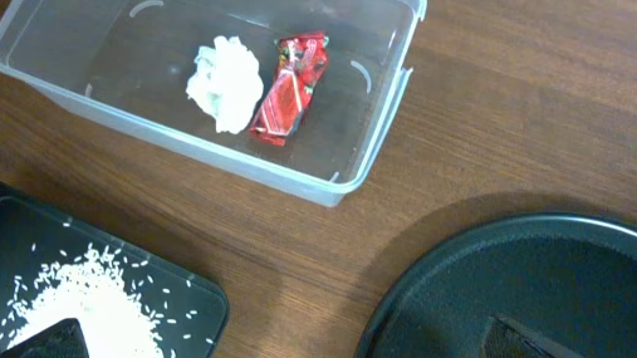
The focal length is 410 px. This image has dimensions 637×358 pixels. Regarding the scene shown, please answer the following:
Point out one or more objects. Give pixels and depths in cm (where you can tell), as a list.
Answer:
- clear tub [380, 111]
- tissue [224, 81]: 37.1 cm
- red wrapper [289, 87]: 37.4 cm

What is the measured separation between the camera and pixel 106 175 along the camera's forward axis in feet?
1.249

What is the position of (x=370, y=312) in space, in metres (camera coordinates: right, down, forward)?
(0.044, 0.115, 0.353)

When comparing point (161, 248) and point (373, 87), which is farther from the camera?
point (373, 87)

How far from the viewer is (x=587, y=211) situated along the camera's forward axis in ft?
1.280

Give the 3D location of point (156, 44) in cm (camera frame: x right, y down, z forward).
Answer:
(-17.3, -14.3, 42.6)

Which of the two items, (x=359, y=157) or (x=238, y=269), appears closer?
(x=359, y=157)

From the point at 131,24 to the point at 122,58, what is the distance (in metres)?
0.042

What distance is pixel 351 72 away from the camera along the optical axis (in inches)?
16.64

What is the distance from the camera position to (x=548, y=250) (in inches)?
14.65

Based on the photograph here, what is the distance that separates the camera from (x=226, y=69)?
1.212ft

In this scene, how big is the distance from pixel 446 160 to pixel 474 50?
12.8cm

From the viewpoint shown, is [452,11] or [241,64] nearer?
[241,64]

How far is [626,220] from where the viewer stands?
38.9 cm

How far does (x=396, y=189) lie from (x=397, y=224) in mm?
34

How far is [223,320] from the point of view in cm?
34.1

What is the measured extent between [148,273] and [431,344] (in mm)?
251

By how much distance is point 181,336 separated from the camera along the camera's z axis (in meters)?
0.335
